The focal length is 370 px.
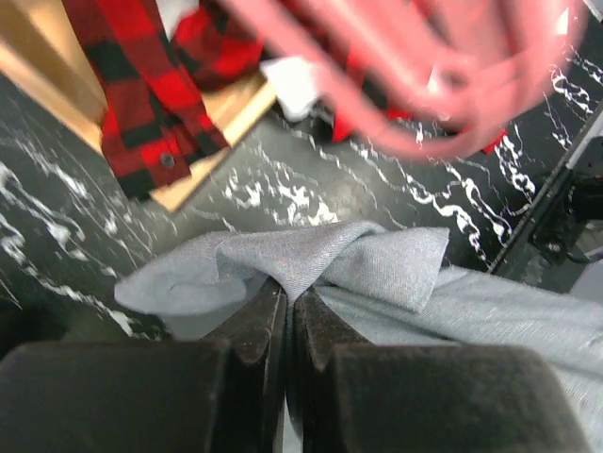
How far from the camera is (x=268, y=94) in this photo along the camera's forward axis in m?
0.359

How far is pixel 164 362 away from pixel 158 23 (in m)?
0.382

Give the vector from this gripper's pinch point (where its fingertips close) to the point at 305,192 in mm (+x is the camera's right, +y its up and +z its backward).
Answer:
(15, 60, -281)

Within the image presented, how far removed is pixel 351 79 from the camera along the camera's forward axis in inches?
14.34

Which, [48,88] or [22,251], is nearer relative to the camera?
[48,88]

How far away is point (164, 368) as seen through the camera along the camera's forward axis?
0.032m

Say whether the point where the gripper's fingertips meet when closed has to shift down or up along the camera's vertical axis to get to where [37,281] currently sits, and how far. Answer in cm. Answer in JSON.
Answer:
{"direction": "down", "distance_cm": 3.3}

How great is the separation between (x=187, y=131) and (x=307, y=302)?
278 millimetres

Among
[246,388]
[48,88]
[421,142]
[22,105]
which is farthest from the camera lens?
[421,142]

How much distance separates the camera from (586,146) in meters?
0.537

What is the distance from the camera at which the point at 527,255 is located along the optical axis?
1.712ft

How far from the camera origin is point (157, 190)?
33.8 centimetres

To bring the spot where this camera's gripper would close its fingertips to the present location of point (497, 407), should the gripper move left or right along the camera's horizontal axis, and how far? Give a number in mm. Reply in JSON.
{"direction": "right", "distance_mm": 18}

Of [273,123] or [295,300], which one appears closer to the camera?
[295,300]

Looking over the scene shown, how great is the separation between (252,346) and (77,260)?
0.364m

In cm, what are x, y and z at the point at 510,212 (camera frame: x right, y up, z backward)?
(30.0, 2.2, -51.0)

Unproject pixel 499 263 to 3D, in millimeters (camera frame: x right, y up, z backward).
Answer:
(286, -48, -511)

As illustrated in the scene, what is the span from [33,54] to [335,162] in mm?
307

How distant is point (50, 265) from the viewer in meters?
0.364

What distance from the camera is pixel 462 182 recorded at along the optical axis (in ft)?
1.595

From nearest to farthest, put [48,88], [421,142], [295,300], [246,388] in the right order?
1. [246,388]
2. [295,300]
3. [48,88]
4. [421,142]

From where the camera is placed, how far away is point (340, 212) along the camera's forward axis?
1.453ft

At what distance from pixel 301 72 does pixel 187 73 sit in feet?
0.361

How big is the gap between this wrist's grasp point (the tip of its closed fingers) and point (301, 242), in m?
0.022

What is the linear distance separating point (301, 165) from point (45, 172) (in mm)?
261

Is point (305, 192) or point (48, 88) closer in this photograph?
point (48, 88)

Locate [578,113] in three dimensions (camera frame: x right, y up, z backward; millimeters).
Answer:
(417, 168, -534)
